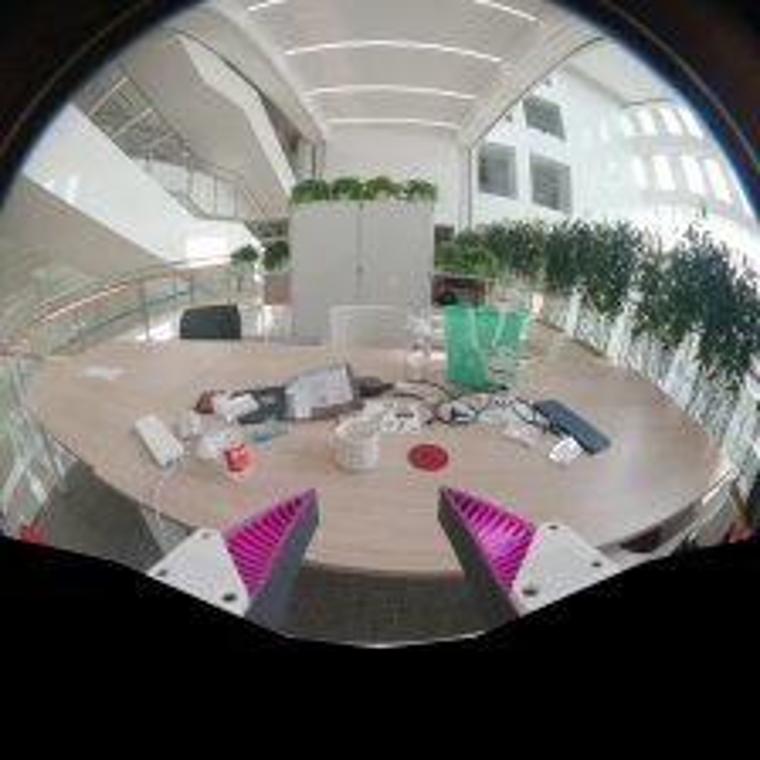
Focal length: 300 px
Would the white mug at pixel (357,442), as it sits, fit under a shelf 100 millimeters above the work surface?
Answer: Yes.
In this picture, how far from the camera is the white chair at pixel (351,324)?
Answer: 1319 millimeters or so.
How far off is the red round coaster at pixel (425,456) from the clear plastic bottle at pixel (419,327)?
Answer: Around 401 millimeters.
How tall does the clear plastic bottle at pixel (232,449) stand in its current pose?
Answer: It's 70 millimeters tall.
